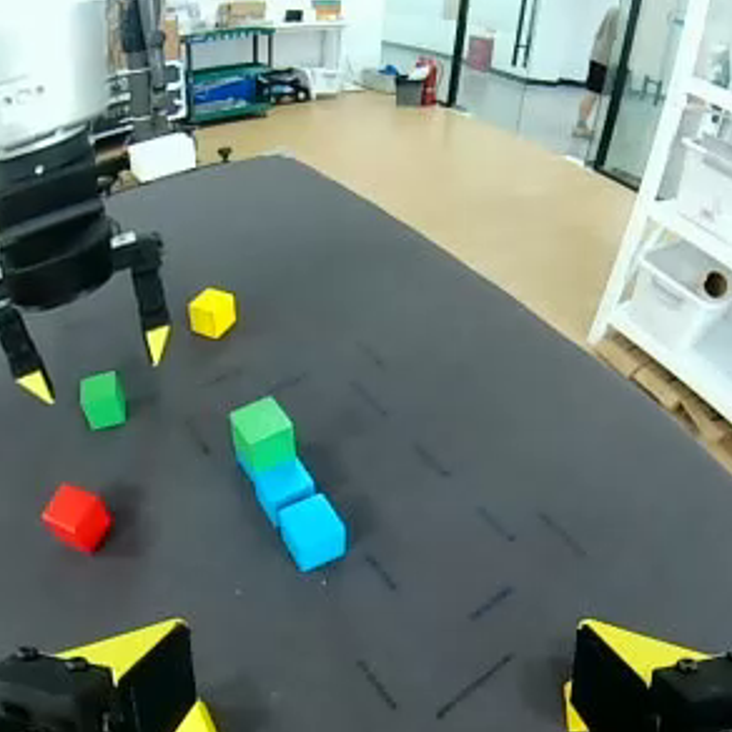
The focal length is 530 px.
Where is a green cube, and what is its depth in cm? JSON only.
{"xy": [261, 429], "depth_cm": 30.8}
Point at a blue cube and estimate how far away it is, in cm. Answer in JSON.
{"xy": [312, 525], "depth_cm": 30.2}
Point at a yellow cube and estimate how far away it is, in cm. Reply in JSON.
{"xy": [211, 309], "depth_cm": 43.3}
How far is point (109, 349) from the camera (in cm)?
43.0
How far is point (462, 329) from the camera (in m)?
0.487
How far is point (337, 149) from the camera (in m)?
2.679
